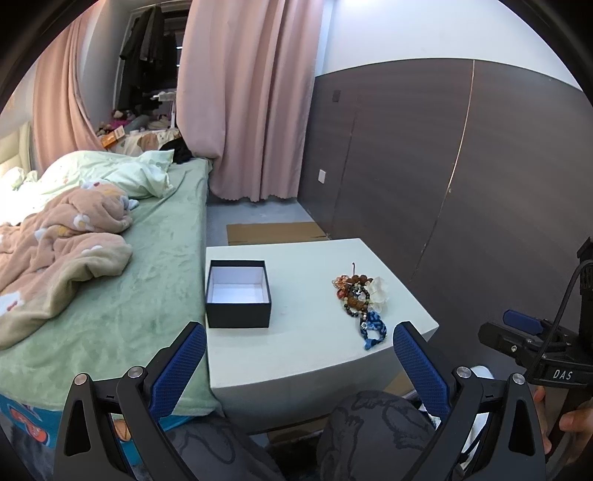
<question>Which is closer to the camera if you compare point (266,242) and point (380,346)? Format: JSON</question>
<answer>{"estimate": "point (380,346)"}</answer>
<question>What's the z-distance of point (240,87) from the camera in cm? Format: JSON</question>
<answer>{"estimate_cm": 130}</answer>
<question>What is the depth value of point (437,273) in cm? Format: JSON</question>
<answer>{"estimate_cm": 77}</answer>
<question>i need the depth for point (208,305)
Report lengths in cm. Format: JSON</question>
<answer>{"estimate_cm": 32}</answer>
<question>what depth is point (238,197) at
Report lengths in cm. Format: JSON</question>
<answer>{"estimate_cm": 186}</answer>
<question>For this image, determine the depth of point (267,160). Report lengths in cm. Format: JSON</question>
<answer>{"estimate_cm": 172}</answer>
